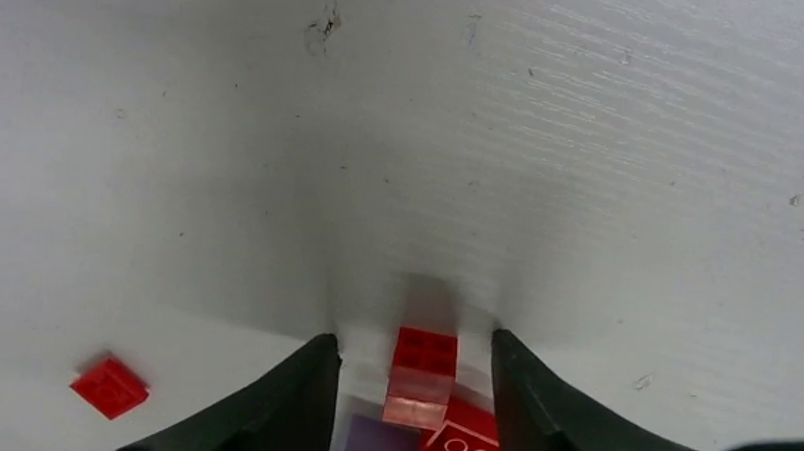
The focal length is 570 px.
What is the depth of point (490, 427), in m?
0.16
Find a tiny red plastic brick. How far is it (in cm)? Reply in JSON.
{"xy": [109, 387], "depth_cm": 16.2}
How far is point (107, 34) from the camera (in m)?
0.12
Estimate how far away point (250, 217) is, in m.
0.14
